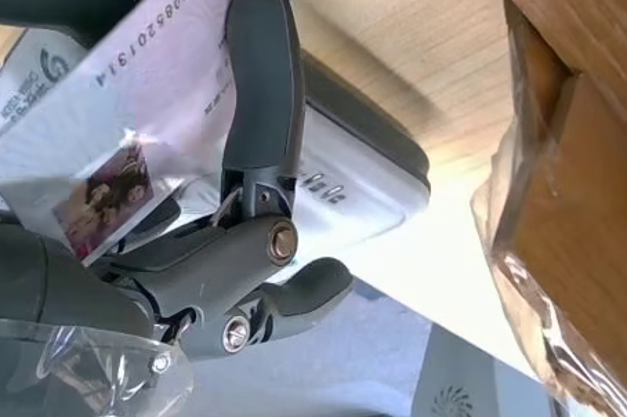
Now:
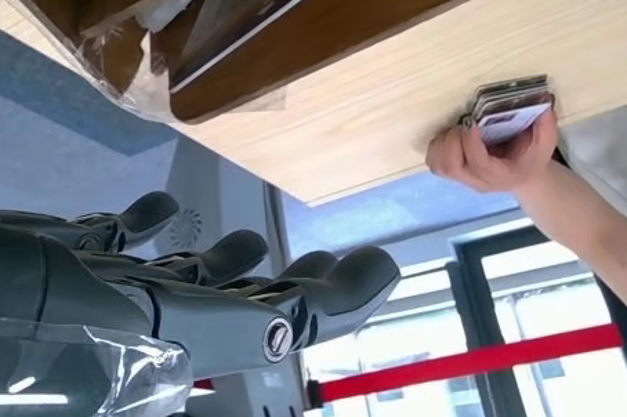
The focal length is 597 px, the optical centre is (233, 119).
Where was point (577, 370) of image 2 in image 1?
out of view
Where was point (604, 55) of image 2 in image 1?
out of view
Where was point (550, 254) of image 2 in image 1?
out of view
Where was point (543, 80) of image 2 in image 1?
out of view
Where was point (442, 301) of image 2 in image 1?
out of view
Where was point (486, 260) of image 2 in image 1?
out of view
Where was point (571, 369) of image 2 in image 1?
out of view
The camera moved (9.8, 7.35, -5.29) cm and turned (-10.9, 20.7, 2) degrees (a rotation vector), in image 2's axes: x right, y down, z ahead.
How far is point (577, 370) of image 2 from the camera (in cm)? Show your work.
Same point in image 1: out of view, so can't triangulate
Depth by eye ≈ 302.7 cm
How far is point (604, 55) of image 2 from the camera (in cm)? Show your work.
Same point in image 1: out of view, so can't triangulate
Depth by eye ≈ 44.0 cm
